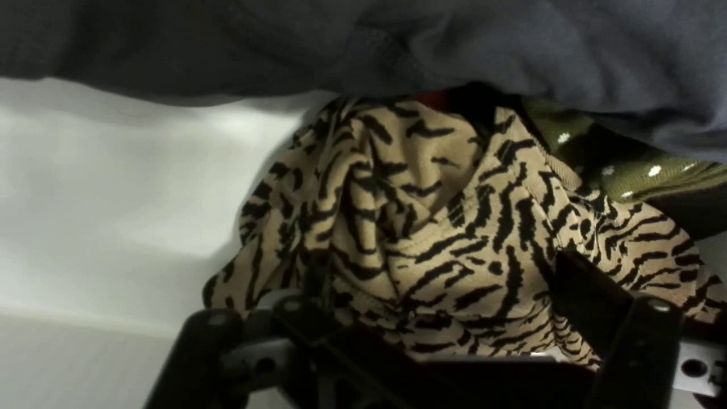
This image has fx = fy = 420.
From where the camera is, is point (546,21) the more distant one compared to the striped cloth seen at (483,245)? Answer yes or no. No
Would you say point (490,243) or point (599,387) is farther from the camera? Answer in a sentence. Out of point (490,243) and point (599,387), the one further from the camera is point (490,243).
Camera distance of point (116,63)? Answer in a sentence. In camera coordinates, point (116,63) has a depth of 8.7cm.
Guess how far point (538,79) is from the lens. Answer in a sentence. The camera sees point (538,79) at a depth of 11.6cm.
